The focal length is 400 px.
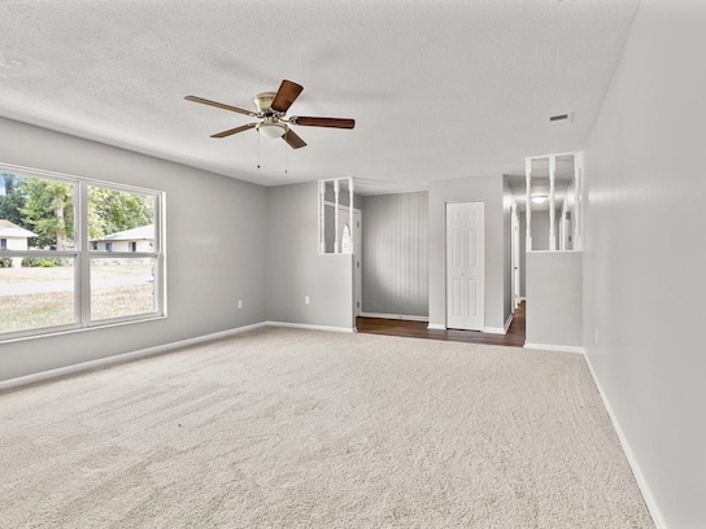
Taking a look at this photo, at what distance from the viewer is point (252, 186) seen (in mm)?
6629

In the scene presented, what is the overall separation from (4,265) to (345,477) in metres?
3.69

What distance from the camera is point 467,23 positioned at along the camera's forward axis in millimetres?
2188

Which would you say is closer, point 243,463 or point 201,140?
point 243,463

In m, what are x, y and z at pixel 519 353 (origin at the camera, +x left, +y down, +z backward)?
(-1.99, 1.06, -4.77)

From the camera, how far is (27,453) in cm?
233

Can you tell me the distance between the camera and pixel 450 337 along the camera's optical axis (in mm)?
5715

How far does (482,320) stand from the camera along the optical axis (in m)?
6.20

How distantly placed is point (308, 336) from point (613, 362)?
4.02 meters

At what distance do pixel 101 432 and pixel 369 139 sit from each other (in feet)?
11.5

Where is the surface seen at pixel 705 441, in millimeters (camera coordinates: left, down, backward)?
(-1086, 547, -1242)

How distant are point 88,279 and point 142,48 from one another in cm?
281

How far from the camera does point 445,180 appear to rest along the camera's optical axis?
6.39m

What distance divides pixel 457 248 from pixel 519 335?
5.25 ft

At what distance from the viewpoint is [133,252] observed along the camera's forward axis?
477 cm

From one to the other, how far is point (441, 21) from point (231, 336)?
502 centimetres

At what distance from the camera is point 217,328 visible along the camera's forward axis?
591 centimetres

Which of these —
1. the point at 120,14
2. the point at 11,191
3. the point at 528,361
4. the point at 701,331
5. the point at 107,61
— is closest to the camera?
the point at 701,331

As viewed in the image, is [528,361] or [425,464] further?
[528,361]

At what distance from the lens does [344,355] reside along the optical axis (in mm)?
4709

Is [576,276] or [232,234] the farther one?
[232,234]

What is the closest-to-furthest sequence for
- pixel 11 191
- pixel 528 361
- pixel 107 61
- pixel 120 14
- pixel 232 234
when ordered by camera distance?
1. pixel 120 14
2. pixel 107 61
3. pixel 11 191
4. pixel 528 361
5. pixel 232 234

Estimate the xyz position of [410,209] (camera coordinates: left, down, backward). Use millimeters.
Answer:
(-1108, -1058, -7693)
